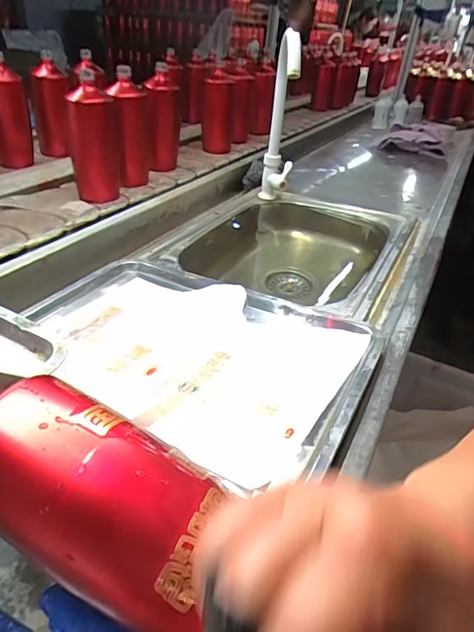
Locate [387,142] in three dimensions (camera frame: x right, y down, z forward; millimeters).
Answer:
(474, -546, 1434)

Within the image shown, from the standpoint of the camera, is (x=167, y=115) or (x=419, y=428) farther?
(x=419, y=428)

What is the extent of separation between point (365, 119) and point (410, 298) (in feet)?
4.754

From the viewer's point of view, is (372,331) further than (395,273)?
No

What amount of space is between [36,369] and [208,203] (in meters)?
0.643

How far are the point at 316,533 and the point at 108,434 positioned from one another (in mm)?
124

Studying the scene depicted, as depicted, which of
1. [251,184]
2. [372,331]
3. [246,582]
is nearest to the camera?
[246,582]

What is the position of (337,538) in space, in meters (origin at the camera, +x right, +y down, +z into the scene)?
(0.033, 0.072, 0.148)

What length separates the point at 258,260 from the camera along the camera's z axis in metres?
0.890

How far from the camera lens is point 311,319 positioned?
549 millimetres

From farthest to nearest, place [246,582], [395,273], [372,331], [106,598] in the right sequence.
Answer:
[395,273], [372,331], [106,598], [246,582]

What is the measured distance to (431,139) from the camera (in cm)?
138.4

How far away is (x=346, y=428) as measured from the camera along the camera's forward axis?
388mm

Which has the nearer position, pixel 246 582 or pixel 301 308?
pixel 246 582

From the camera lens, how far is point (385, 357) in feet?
1.633

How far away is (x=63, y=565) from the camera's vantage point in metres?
0.216

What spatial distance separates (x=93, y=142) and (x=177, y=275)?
13.00 inches

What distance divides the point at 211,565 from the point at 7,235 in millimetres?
669

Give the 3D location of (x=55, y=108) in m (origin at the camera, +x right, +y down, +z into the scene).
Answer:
(-0.399, -0.455, 1.002)

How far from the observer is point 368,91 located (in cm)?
243.6

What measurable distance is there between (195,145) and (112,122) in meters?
0.480

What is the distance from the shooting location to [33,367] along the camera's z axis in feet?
1.293

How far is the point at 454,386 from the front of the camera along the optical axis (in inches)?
46.44
